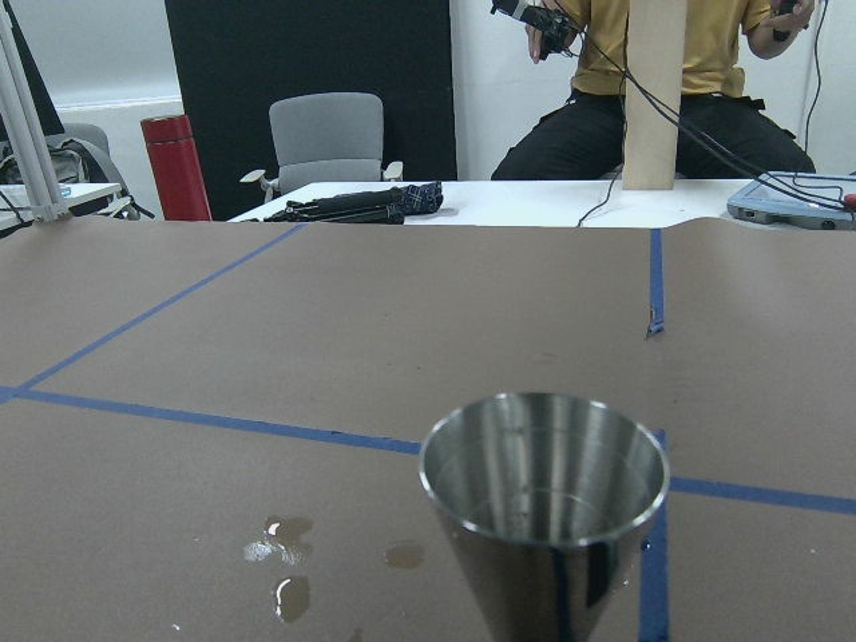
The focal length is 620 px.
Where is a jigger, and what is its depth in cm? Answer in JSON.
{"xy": [545, 484], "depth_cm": 14.2}
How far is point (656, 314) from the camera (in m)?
0.448
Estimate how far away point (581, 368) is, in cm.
38.7
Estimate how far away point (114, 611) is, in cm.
24.3
